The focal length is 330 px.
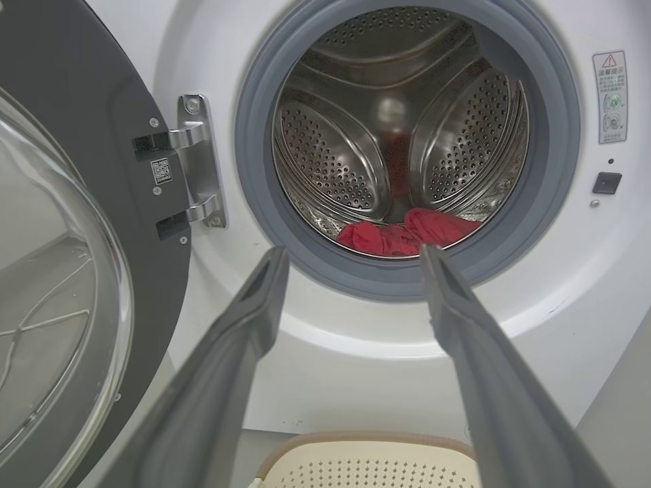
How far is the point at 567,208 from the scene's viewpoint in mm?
322

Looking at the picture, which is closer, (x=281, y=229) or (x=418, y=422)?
(x=281, y=229)

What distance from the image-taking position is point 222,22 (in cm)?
29.4

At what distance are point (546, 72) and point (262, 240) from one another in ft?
1.091

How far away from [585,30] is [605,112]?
0.244ft

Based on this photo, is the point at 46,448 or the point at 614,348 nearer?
the point at 46,448

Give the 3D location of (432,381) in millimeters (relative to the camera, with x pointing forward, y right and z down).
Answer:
(453, 147, 190)

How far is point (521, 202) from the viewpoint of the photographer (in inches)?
13.82

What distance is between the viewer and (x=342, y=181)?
75.5 cm

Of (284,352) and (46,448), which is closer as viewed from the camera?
(46,448)

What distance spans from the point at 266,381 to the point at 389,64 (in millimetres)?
589

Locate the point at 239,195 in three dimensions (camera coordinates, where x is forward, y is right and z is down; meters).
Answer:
(0.380, -0.095, -0.054)

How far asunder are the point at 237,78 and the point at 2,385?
30.5 centimetres

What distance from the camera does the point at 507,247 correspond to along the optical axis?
13.91 inches

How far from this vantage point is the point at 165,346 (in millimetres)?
360

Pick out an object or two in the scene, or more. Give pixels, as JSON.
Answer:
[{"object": "glass door", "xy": [32, 272]}]

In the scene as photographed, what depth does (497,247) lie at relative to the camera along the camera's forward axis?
14.11 inches

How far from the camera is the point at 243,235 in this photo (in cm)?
40.4
